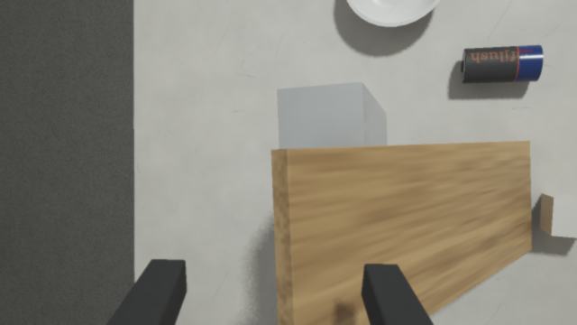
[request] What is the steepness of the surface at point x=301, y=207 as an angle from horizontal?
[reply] About 60°
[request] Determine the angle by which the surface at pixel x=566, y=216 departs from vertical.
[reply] About 90°
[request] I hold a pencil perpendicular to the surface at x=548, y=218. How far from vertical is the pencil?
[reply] About 89°
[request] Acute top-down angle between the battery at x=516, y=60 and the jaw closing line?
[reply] About 1°
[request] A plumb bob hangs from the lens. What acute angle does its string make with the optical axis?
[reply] About 17°
